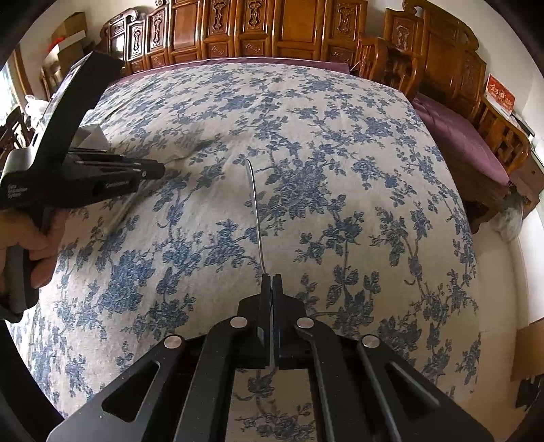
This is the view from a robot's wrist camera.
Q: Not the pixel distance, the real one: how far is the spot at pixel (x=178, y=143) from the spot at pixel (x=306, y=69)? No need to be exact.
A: 16 in
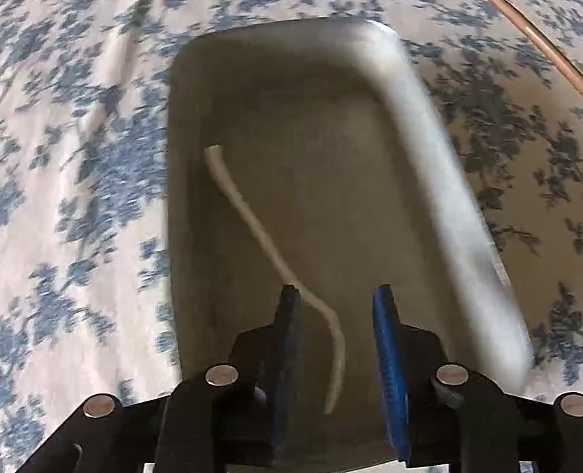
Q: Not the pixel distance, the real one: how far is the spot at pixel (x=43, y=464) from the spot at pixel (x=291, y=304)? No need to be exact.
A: 3 in
